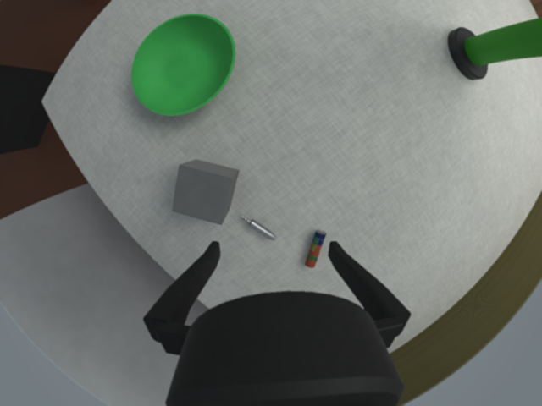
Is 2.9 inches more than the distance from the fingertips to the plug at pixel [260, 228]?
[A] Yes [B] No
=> [B] No
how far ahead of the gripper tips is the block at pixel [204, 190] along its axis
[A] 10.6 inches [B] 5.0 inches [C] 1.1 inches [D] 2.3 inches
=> [D] 2.3 inches
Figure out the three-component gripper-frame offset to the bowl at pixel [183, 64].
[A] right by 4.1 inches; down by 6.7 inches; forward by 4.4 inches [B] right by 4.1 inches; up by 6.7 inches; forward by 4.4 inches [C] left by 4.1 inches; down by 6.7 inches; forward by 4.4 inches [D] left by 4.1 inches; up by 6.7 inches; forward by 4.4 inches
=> [D] left by 4.1 inches; up by 6.7 inches; forward by 4.4 inches
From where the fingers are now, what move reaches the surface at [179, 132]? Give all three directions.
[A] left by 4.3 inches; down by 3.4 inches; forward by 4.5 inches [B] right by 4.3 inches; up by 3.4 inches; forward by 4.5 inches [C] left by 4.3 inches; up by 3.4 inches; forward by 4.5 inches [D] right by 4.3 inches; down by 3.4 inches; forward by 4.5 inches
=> [C] left by 4.3 inches; up by 3.4 inches; forward by 4.5 inches
